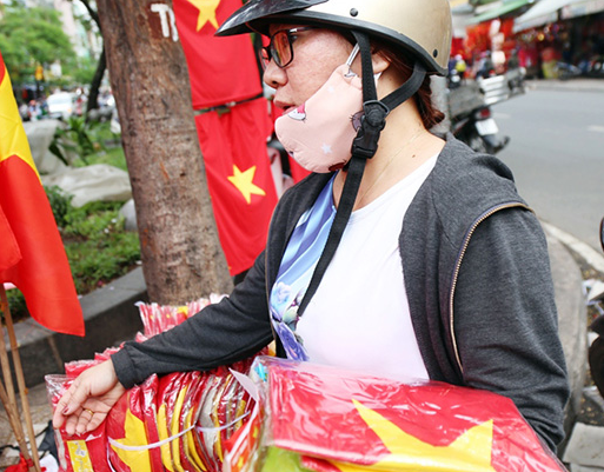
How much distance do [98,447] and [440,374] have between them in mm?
821

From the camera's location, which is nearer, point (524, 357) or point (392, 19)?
point (524, 357)

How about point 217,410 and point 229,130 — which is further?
point 229,130

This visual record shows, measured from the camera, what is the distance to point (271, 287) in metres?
1.48

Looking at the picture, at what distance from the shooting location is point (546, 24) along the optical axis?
25.5 metres

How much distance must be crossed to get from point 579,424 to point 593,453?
0.23 metres

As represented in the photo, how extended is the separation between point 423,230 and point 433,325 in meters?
0.18

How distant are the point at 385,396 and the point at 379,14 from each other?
2.51ft

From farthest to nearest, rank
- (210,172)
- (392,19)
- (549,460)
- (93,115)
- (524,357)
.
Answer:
(93,115) > (210,172) > (392,19) > (524,357) > (549,460)

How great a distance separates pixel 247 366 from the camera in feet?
5.28

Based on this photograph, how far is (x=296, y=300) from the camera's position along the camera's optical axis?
1.35m

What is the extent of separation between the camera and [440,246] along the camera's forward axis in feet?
3.72

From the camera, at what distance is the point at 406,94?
1309 mm

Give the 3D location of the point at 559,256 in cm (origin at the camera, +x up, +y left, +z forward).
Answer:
(-15, -194, 470)

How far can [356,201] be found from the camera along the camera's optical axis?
4.43ft

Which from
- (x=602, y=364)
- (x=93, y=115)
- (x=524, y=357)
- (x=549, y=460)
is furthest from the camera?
(x=93, y=115)

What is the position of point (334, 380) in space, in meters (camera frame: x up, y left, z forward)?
(-0.25, -0.06, 1.08)

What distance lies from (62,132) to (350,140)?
10.1 metres

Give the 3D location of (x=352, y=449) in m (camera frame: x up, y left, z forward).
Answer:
(-0.30, -0.07, 0.87)

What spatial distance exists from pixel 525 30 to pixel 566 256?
1000 inches

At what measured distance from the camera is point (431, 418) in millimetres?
976

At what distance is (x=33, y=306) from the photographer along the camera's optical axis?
189 cm

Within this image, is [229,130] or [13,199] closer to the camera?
[13,199]
